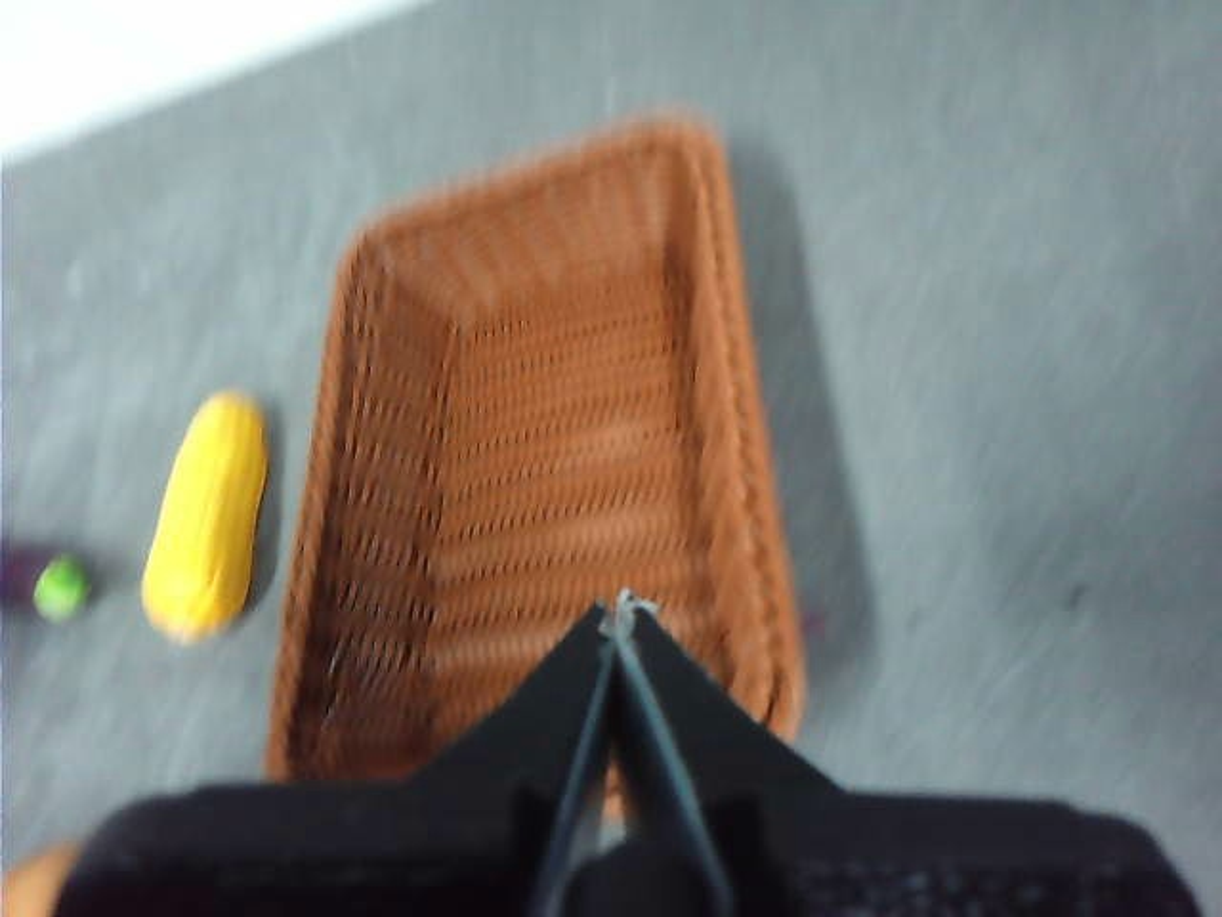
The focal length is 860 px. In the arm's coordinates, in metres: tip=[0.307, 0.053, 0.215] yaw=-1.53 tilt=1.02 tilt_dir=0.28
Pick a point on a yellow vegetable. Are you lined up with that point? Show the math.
Yellow vegetable: at (197, 572)
Spot straight below the gripper: (835, 852)
Error right in the picture ≈ -0.270 m
Error up in the picture ≈ 0.128 m
Picture right, in the arm's axes = (cos(yaw), sin(yaw)) = (cos(-1.53), sin(-1.53)) = (0.041, -0.999)
Picture up, in the arm's axes = (-sin(yaw), cos(yaw)) = (0.999, 0.041)
Move = error right × picture right + error up × picture up = -0.270 × (0.041, -0.999) + 0.128 × (0.999, 0.041) = (0.117, 0.275) m
Target = tip + move = (0.307, 0.053) + (0.117, 0.275) = (0.424, 0.328) m
Length of the move = √(0.117² + 0.275²) = 0.299 m
Lined up (within 0.02 m)? 0.299 ≥ 0.02, so no
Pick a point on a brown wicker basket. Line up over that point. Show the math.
Brown wicker basket: at (541, 438)
Spot straight below the gripper: (835, 852)
Error right in the picture ≈ -0.106 m
Error up in the picture ≈ 0.176 m
Picture right, in the arm's axes = (cos(yaw), sin(yaw)) = (cos(-1.53), sin(-1.53)) = (0.041, -0.999)
Picture up, in the arm's axes = (-sin(yaw), cos(yaw)) = (0.999, 0.041)
Move = error right × picture right + error up × picture up = -0.106 × (0.041, -0.999) + 0.176 × (0.999, 0.041) = (0.171, 0.113) m
Target = tip + move = (0.307, 0.053) + (0.171, 0.113) = (0.478, 0.166) m
Length of the move = √(0.171² + 0.113²) = 0.205 m
Lined up already (within 0.02 m)? 0.205 ≥ 0.02, so no
